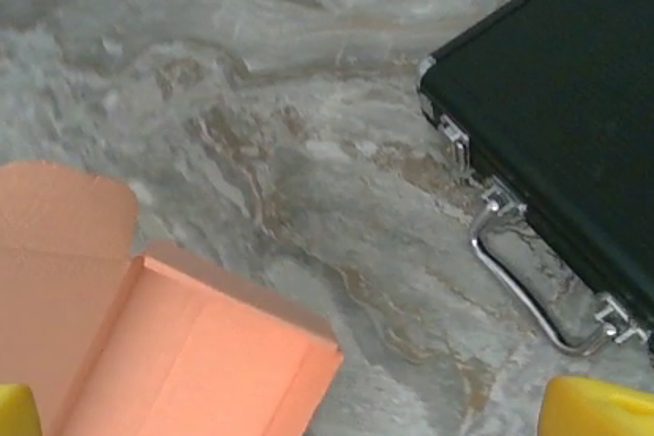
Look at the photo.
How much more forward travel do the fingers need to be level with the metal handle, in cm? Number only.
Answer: 26.2
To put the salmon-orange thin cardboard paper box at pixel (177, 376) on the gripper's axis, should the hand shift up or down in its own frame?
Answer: down
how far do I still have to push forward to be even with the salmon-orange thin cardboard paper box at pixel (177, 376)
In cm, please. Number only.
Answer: 15.4
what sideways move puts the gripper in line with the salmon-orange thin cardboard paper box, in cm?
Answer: left by 5.0
